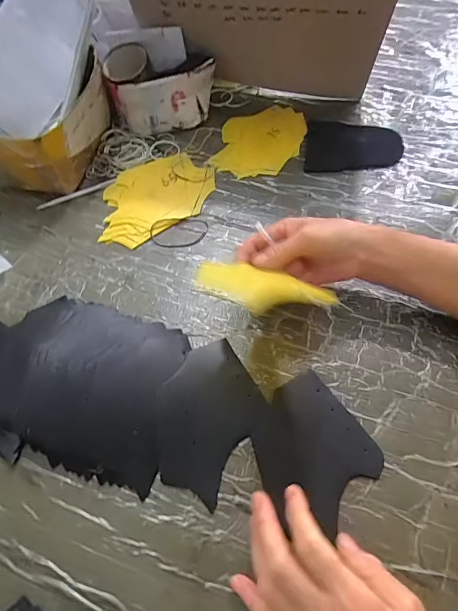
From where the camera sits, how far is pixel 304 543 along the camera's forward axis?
0.26 m

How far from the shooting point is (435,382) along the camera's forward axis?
0.36 meters

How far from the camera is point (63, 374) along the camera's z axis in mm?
363

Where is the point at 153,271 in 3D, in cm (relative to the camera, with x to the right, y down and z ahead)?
(-8.7, -3.9, 44.7)

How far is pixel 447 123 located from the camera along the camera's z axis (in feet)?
1.74

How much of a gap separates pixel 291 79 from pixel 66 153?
351 mm

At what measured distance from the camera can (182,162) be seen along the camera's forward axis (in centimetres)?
52.2

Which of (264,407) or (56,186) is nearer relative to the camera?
(264,407)

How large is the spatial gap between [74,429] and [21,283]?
0.20 m

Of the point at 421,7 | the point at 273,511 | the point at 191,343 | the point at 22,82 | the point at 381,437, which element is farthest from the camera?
the point at 421,7

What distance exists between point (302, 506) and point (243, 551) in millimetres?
69

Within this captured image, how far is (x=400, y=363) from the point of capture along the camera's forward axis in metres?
0.37

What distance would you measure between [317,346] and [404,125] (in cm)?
36.1

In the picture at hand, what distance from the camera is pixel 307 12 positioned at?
436 mm

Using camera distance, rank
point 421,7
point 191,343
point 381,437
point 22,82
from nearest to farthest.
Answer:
1. point 381,437
2. point 191,343
3. point 22,82
4. point 421,7

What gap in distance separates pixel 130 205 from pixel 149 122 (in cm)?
14.1

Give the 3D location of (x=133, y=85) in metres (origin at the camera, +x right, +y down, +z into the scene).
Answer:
(-0.125, -0.288, 0.504)

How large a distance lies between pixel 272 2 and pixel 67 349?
433 mm

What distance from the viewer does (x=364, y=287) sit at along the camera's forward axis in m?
0.41

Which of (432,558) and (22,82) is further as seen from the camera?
(22,82)

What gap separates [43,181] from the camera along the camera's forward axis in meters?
0.48

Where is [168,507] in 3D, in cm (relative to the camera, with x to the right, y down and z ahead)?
(-5.0, 16.9, 32.3)

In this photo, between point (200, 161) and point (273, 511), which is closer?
point (273, 511)
